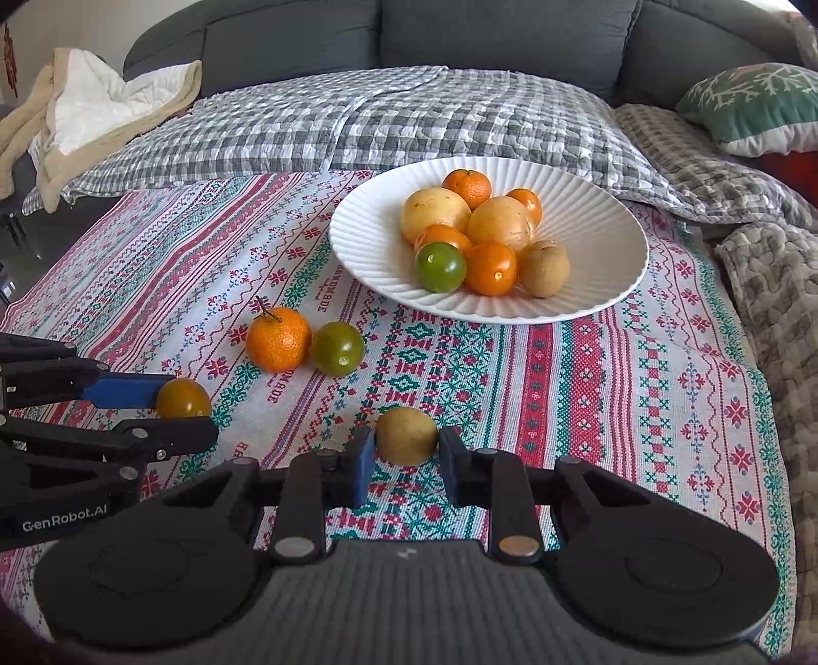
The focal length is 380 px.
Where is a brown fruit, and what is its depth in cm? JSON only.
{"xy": [407, 435], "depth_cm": 13.7}
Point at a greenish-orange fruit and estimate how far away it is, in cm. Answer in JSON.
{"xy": [183, 398], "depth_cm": 16.0}
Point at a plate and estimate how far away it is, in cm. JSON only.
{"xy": [358, 236], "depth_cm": 23.9}
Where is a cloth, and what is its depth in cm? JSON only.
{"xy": [665, 384], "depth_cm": 17.3}
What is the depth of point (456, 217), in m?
0.23
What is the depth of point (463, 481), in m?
0.10
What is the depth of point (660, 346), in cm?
18.2
